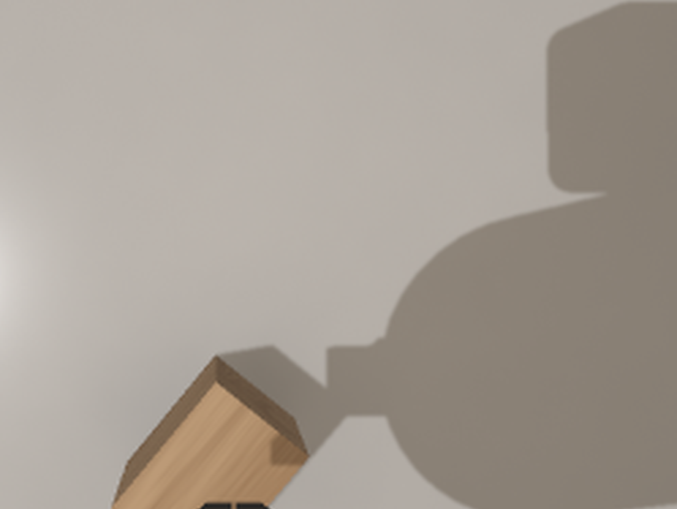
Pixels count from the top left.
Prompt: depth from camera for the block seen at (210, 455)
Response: 14.1 cm.

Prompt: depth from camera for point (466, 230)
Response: 17.8 cm.

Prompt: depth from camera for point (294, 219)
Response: 16.9 cm.

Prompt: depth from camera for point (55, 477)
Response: 16.1 cm.

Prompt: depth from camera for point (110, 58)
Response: 15.7 cm.

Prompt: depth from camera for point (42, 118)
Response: 15.5 cm.

